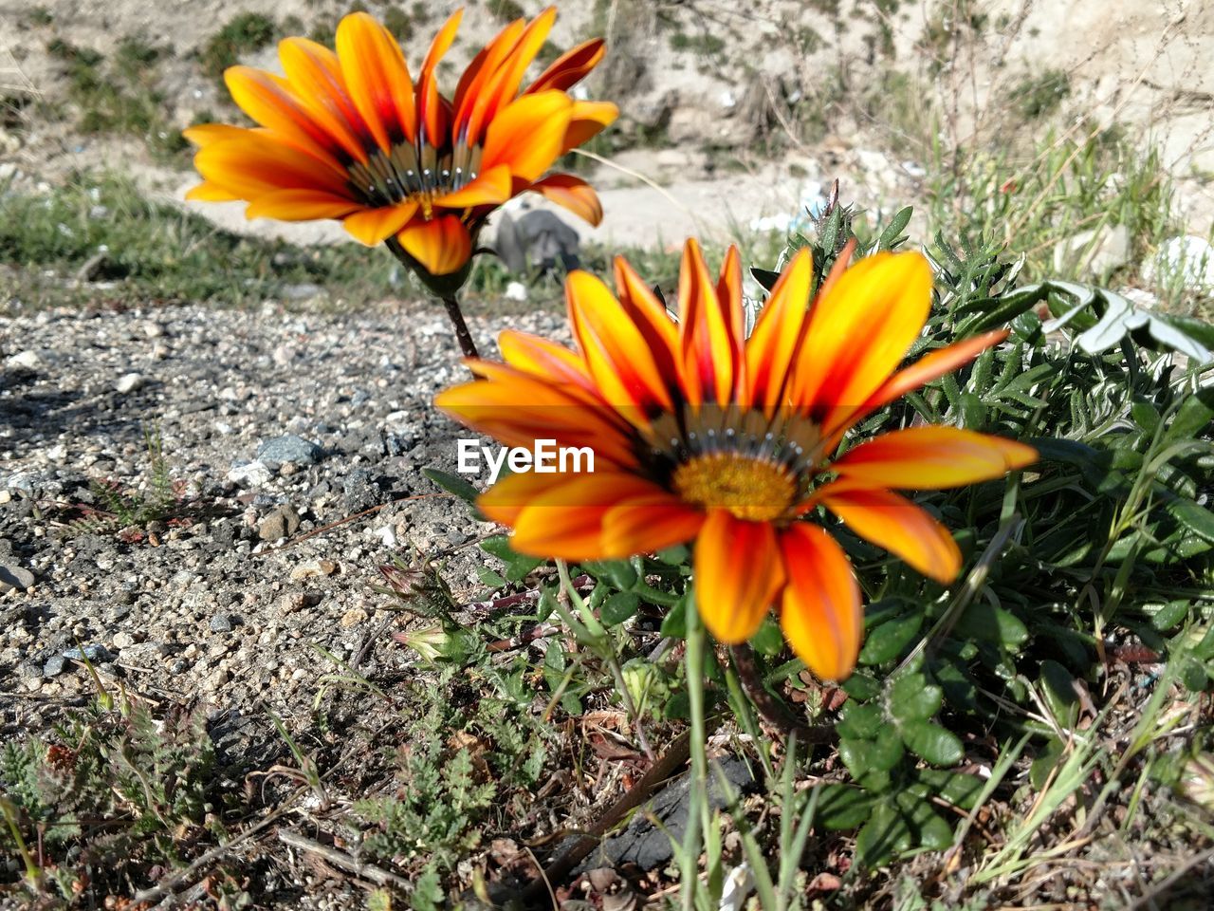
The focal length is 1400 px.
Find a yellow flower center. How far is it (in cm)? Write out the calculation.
Location: (737, 485)
Endpoints: (674, 474), (796, 495)
Span in pixels = sqrt((796 - 674)**2 + (495 - 474)**2) = 124 px
Real span ~ 1.7 cm
Distance = focal length * real span / span in pixels = 1400 * 1.7 / 124 = 19.2 cm
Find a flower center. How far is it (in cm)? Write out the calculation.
Location: (413, 174)
Endpoints: (350, 182), (480, 164)
Span in pixels = sqrt((480 - 350)**2 + (182 - 164)**2) = 131 px
Real span ~ 2.1 cm
Distance = focal length * real span / span in pixels = 1400 * 2.1 / 131 = 22.4 cm
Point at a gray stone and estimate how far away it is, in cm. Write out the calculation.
Location: (669, 818)
Endpoints: (577, 872), (746, 764)
Span in pixels = sqrt((746 - 577)**2 + (872 - 764)**2) = 201 px
Real span ~ 3.4 cm
Distance = focal length * real span / span in pixels = 1400 * 3.4 / 201 = 23.7 cm
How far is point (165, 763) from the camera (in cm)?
23.9
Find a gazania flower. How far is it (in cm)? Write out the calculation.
Location: (733, 440)
Endpoints: (437, 401), (1024, 464)
Span in pixels = sqrt((1024 - 437)**2 + (464 - 401)**2) = 590 px
Real span ~ 7.9 cm
Distance = focal length * real span / span in pixels = 1400 * 7.9 / 590 = 18.7 cm
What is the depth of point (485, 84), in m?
0.22
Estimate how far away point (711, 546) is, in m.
0.16
